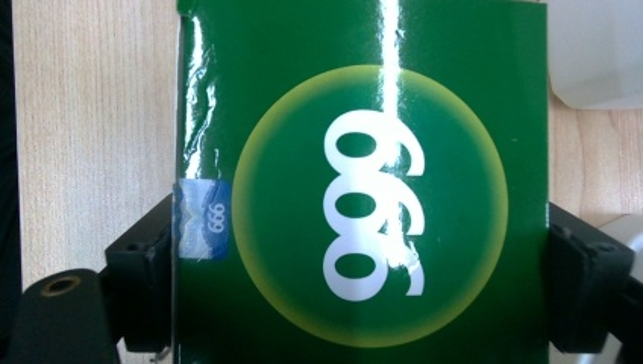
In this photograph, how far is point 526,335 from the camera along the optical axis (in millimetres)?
61

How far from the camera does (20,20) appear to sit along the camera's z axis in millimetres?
133

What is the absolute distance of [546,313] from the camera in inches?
2.42

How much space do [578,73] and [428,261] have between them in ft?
0.385

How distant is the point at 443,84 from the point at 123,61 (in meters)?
0.132

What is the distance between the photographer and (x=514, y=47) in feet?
0.215

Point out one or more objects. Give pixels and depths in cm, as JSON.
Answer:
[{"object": "glossy green box", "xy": [364, 188], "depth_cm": 5.8}]

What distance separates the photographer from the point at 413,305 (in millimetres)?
59

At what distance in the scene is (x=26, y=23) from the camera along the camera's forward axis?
0.133 meters

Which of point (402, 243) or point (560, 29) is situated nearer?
point (402, 243)

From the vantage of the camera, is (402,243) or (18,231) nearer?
(402,243)

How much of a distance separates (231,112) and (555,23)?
0.147m

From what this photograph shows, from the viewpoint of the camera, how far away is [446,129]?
0.200 ft

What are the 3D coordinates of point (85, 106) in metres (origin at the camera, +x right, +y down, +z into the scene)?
(-0.096, -0.030, 0.133)

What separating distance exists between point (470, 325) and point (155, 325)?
60 millimetres

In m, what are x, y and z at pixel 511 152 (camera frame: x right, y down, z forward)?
(0.038, -0.006, 0.065)

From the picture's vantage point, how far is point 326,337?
57 mm
